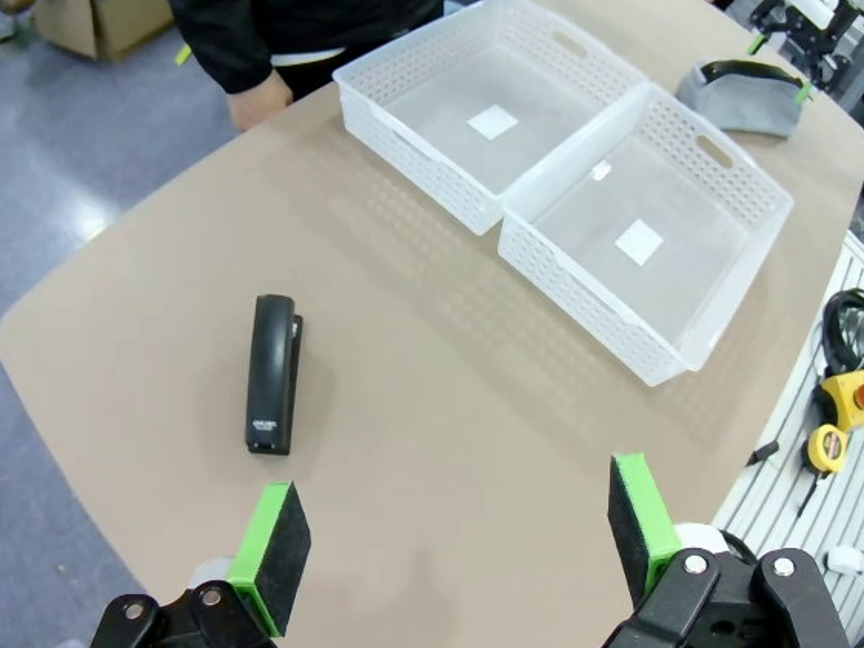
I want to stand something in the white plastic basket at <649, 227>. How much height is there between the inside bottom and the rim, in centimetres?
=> 7 cm
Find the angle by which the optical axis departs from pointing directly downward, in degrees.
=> 26°
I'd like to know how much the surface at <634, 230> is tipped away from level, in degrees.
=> 0°
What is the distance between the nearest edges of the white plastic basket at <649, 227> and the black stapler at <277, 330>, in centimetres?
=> 18 cm
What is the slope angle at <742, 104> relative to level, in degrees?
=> 80°
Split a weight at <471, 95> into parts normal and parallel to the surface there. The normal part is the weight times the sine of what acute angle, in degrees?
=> 89°
